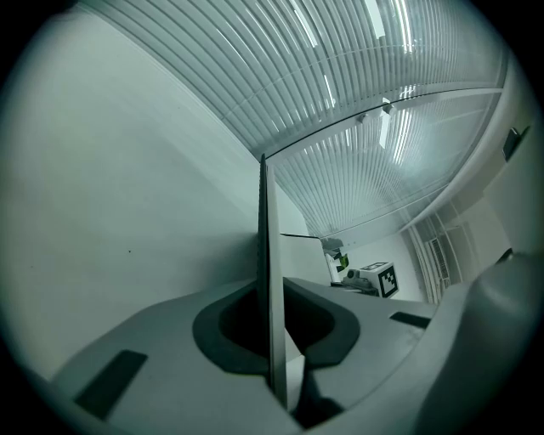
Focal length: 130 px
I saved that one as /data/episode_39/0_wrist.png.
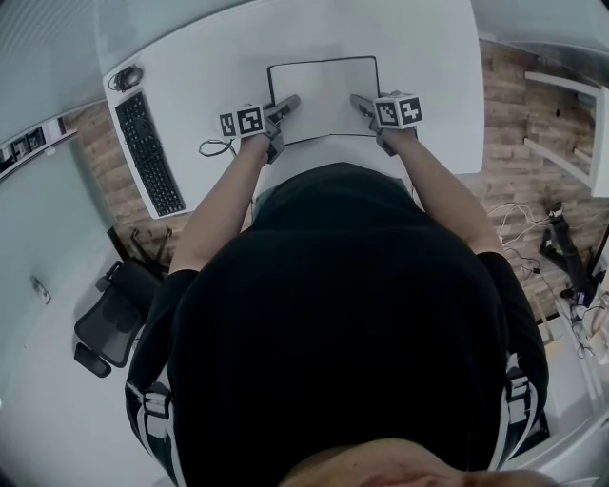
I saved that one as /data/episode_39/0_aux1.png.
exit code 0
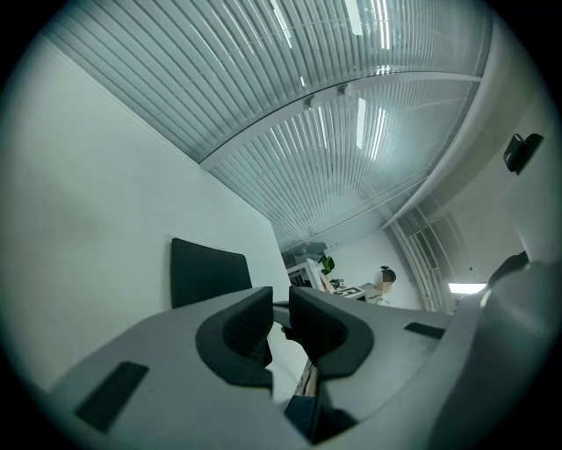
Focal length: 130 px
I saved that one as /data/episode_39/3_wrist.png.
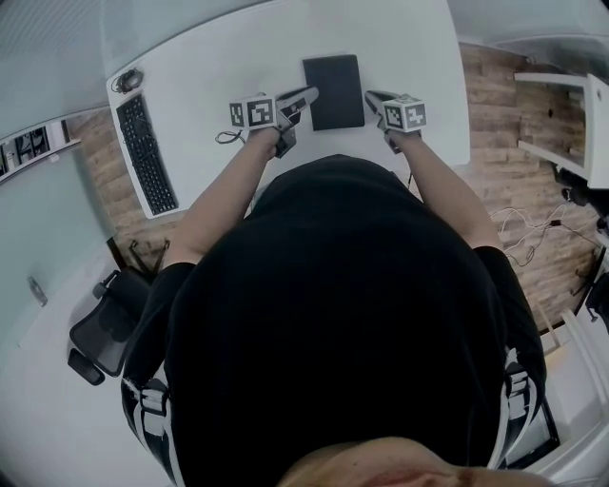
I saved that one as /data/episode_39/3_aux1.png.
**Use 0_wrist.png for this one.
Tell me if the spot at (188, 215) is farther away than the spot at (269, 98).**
No.

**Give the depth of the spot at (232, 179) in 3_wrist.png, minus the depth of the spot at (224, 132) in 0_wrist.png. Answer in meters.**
0.189

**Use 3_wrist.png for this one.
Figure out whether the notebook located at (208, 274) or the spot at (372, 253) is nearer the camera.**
notebook located at (208, 274)

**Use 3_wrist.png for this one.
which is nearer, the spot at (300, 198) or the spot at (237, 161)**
spot at (237, 161)

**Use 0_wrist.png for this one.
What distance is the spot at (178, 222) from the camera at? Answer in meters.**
0.109

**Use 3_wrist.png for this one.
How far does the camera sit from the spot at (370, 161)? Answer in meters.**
0.574

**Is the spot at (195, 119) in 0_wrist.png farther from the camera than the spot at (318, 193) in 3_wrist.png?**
No.

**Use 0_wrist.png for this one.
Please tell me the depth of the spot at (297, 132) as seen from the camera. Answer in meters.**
0.325

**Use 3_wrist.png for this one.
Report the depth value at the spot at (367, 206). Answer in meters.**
1.212

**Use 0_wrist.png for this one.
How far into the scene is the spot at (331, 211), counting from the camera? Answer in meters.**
0.801

